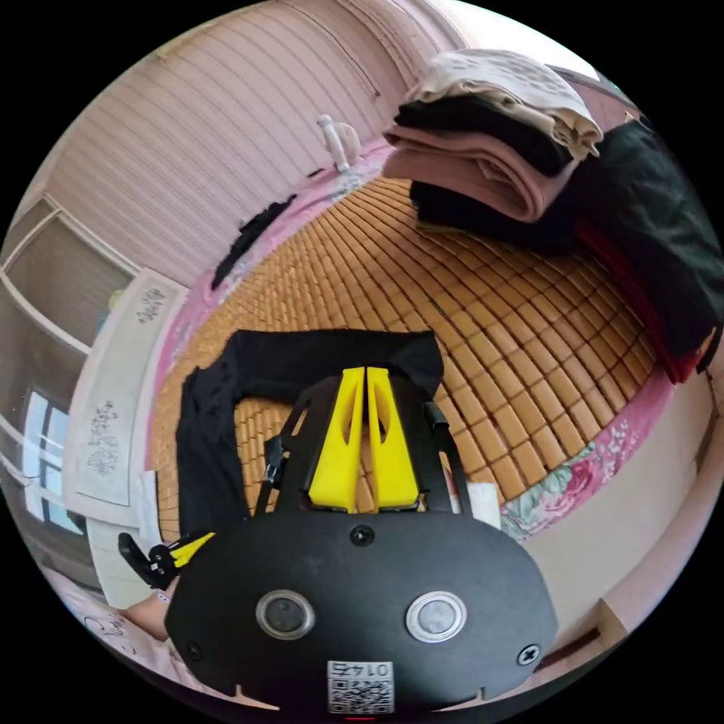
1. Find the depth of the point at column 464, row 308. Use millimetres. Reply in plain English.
The point at column 464, row 308 appears at a camera distance of 257 millimetres.
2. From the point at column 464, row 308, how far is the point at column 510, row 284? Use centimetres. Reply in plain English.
The distance of the point at column 464, row 308 from the point at column 510, row 284 is about 7.9 centimetres.
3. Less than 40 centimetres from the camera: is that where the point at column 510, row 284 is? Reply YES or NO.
YES
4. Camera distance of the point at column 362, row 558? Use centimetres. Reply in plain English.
Measured from the camera, the point at column 362, row 558 is 3.9 centimetres away.
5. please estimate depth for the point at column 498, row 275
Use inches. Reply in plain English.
From the lens, the point at column 498, row 275 is about 9.7 inches away.
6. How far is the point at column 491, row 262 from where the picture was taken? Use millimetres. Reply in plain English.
The z-distance from the camera to the point at column 491, row 262 is 258 millimetres.
